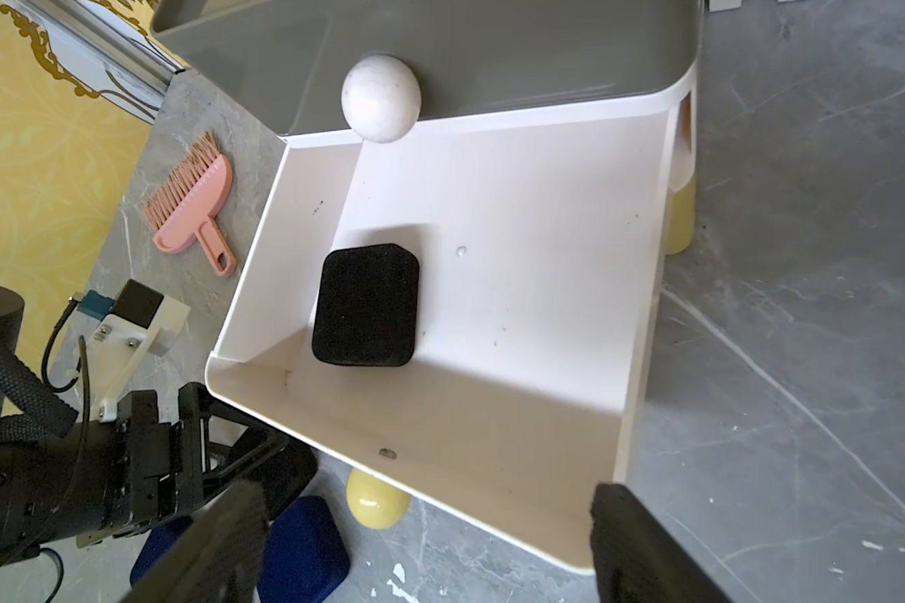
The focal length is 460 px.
Query: what depth is the white knob at
Result: Approximately 15.8 cm.
Query: Any idea how wide the white knob is?
Result: Approximately 2.8 cm.
